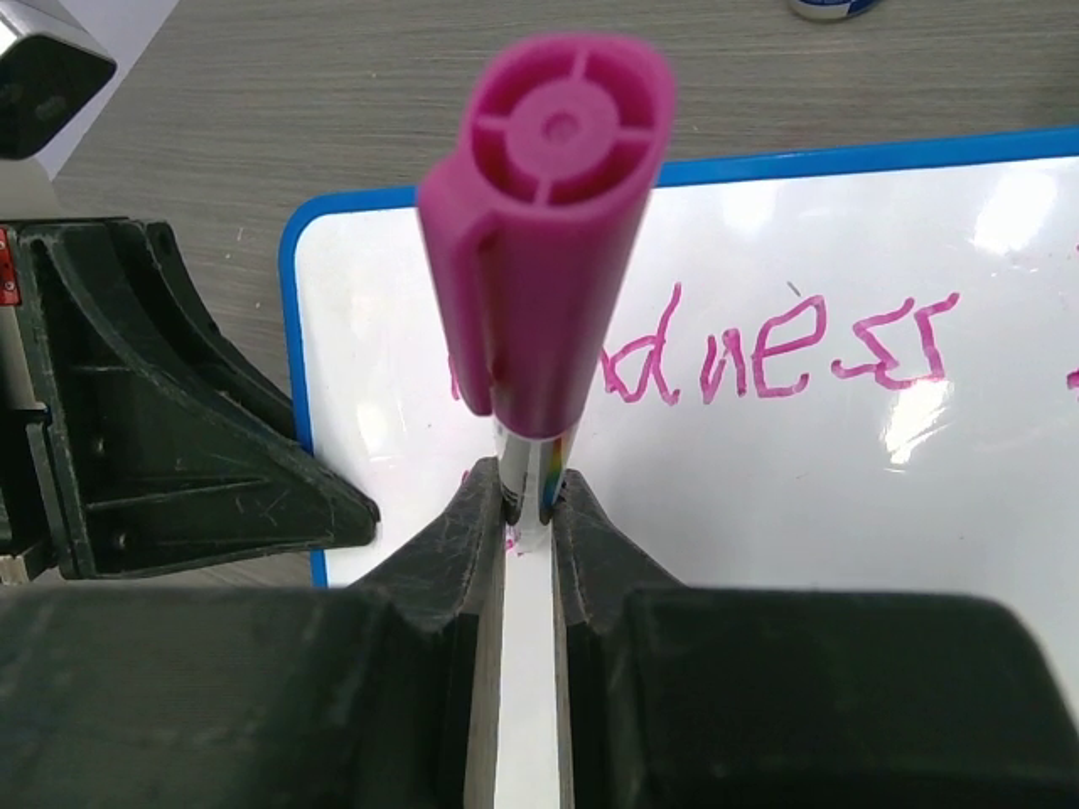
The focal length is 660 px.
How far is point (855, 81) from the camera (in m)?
0.322
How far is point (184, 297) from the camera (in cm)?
21.5
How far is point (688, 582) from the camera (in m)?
0.172
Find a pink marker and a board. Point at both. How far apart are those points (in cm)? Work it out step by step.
Pink marker: at (533, 206), depth ≈ 4.4 cm
Board: at (833, 405), depth ≈ 15.2 cm
Offset in the image plane ≈ 6.9 cm
Depth offset = 15.2 - 4.4 = 10.8 cm
Distance = sqrt(offset in the image plane^2 + depth offset^2) = sqrt(6.9^2 + 10.8^2) = 12.8 cm
